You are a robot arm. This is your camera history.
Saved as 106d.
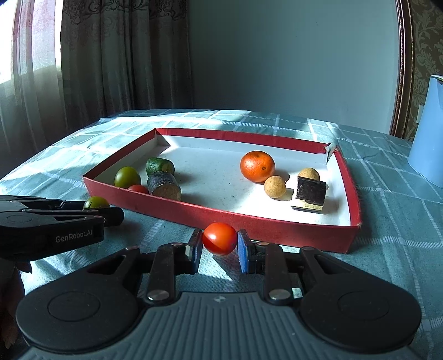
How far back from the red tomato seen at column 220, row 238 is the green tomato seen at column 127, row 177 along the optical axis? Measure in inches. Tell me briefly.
4.0 in farther.
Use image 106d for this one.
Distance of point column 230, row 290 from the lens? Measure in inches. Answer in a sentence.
That's 5.7 in.
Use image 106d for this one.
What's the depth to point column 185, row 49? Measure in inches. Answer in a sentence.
I'd estimate 44.9 in.
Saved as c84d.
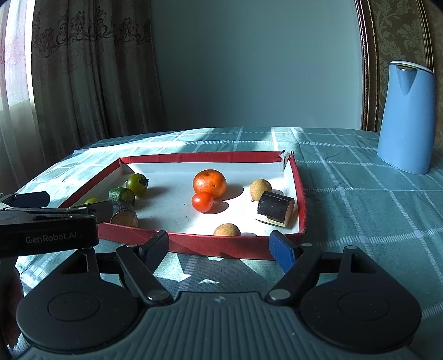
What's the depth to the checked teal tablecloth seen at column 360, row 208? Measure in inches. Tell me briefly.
Roughly 8.9 in from the viewpoint.
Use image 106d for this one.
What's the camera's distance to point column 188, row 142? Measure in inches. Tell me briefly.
Depth: 14.3 in.
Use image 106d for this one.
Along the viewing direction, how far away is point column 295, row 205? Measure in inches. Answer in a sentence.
It's 8.4 in away.
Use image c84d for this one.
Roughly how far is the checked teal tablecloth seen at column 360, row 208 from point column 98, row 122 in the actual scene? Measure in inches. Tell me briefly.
Roughly 43.3 in in a straight line.
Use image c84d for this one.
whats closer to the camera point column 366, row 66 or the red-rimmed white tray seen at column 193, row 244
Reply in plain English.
The red-rimmed white tray seen at column 193, row 244, I think.
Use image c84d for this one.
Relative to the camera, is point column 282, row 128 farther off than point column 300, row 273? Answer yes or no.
yes
